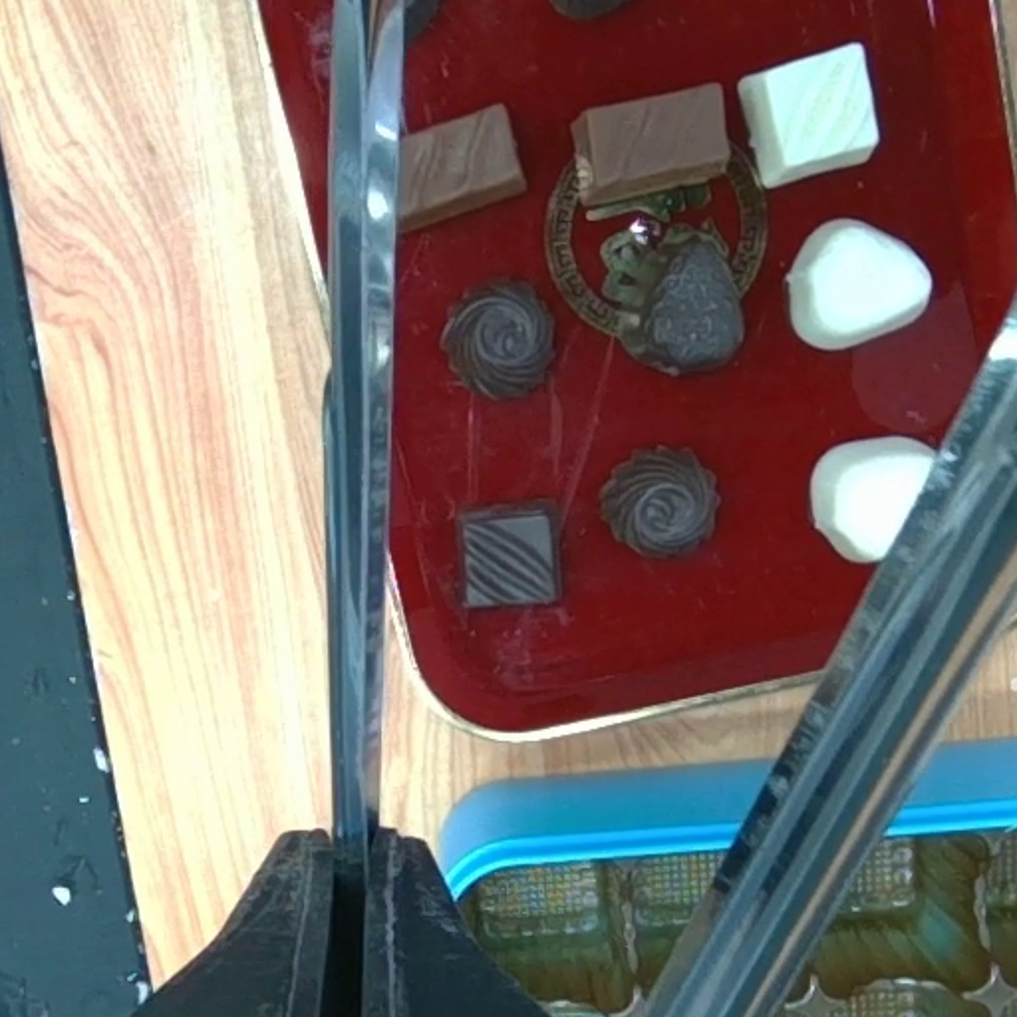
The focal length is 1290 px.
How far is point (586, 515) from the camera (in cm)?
33.9
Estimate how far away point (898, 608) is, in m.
0.10
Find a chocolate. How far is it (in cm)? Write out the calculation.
Position in the image: (662, 499)
Edges: (605, 514), (716, 492)
Apparent size = sqrt((716 - 605)^2 + (514 - 492)^2) = 113 px
True size: about 2.8 cm
Distance from the camera = focal length * true size / apparent size = 1290 * 2.8 / 113 = 32.0 cm
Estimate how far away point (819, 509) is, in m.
0.33
